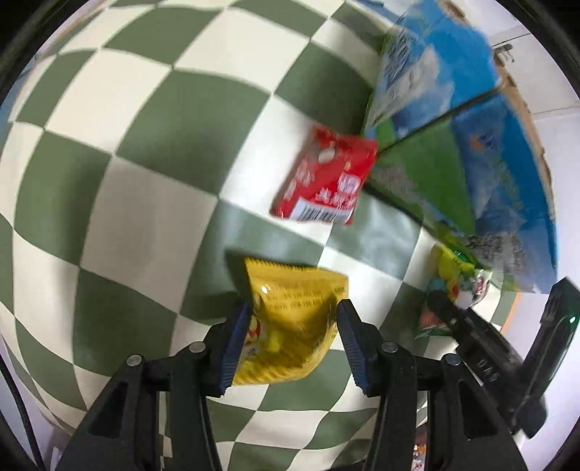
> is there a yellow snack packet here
yes
